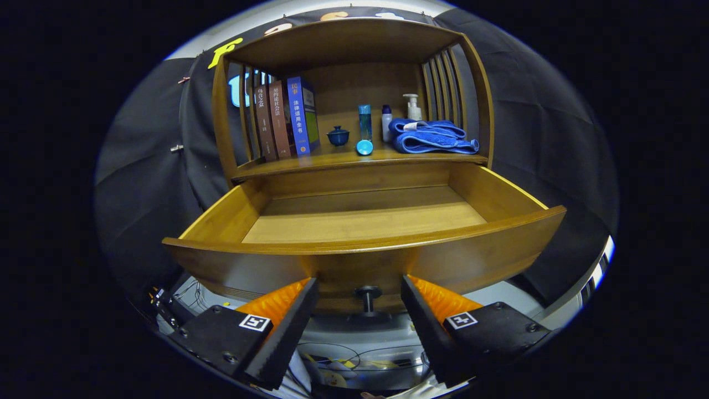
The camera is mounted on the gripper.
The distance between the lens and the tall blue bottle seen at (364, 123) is 491 mm.
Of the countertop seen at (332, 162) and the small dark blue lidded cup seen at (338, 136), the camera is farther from the small dark blue lidded cup.
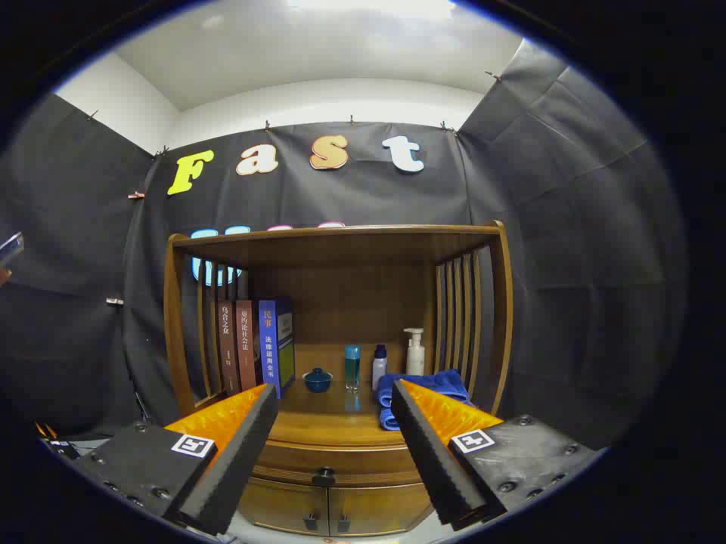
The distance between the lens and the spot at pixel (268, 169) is 1078 mm.
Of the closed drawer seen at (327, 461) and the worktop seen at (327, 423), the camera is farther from the worktop.
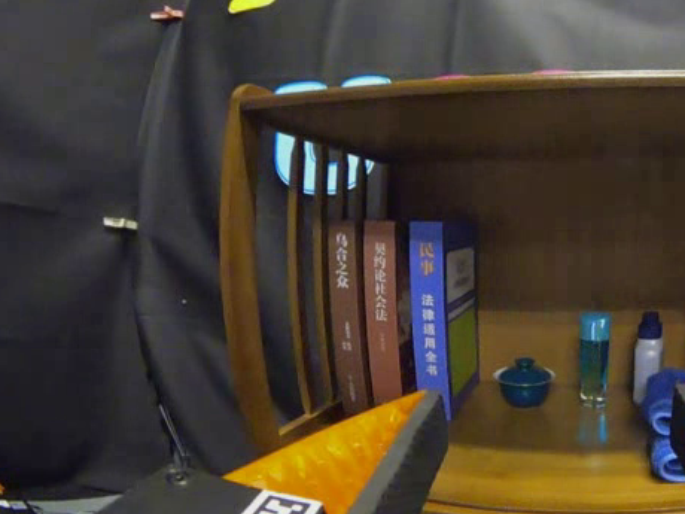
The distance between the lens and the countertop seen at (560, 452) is 427 mm.
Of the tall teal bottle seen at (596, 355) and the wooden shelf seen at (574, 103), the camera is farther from the tall teal bottle.
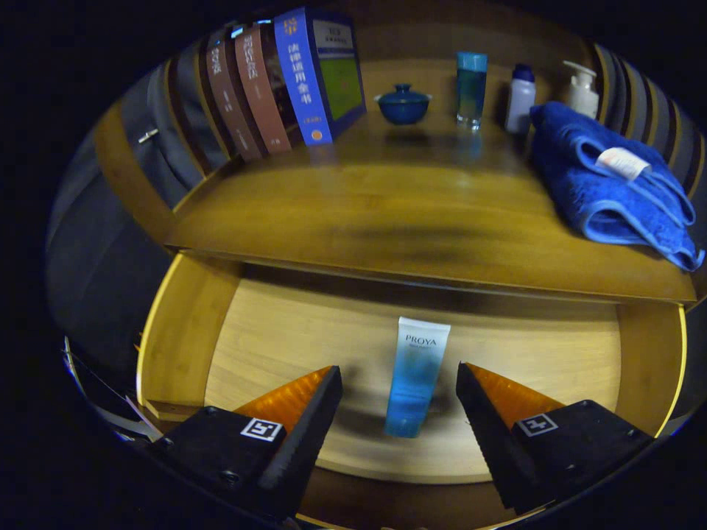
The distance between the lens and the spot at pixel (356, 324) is 238 mm.
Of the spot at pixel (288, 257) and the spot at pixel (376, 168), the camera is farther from the spot at pixel (376, 168).
